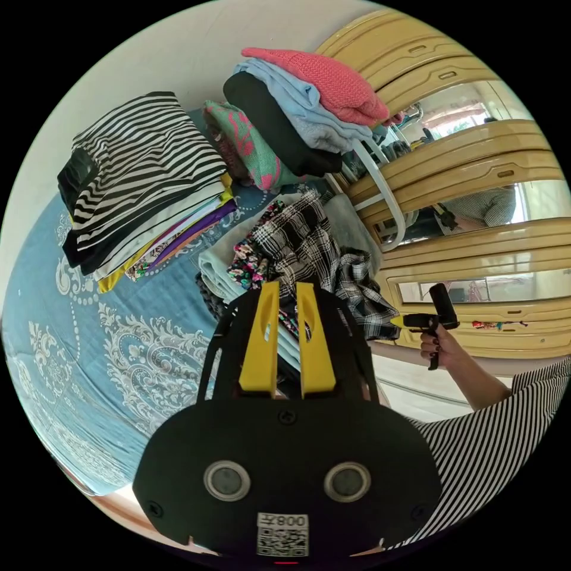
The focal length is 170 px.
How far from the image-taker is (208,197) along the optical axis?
305 mm

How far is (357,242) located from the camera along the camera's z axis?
68.0 cm

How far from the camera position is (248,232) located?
291 millimetres

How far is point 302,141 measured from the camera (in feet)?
1.187

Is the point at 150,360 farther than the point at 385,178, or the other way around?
the point at 385,178

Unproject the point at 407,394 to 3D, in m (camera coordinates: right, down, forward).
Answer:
(1.568, 1.362, 1.591)

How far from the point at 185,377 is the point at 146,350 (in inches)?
6.51

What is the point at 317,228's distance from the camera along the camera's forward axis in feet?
1.104

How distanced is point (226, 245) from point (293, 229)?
0.408ft

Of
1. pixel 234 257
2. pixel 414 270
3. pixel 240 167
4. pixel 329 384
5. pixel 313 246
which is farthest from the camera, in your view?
pixel 414 270

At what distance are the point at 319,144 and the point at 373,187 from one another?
0.417 m

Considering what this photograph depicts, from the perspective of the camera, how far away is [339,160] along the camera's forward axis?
0.549 meters

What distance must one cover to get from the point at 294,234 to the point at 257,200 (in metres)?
0.419

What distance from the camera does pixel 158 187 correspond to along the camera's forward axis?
0.221 metres

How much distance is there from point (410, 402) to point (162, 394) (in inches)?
109.12

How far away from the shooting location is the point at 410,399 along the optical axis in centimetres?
161.4

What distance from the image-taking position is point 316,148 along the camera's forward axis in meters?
0.427

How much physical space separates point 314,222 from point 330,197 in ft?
1.323

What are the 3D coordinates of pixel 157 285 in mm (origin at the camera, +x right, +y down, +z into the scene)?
(-421, -18, 441)

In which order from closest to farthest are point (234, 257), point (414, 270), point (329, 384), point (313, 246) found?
point (329, 384)
point (234, 257)
point (313, 246)
point (414, 270)

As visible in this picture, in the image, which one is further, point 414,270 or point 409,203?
point 414,270

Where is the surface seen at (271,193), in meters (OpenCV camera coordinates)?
(-0.069, -0.403, 0.622)

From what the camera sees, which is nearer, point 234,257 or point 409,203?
point 234,257
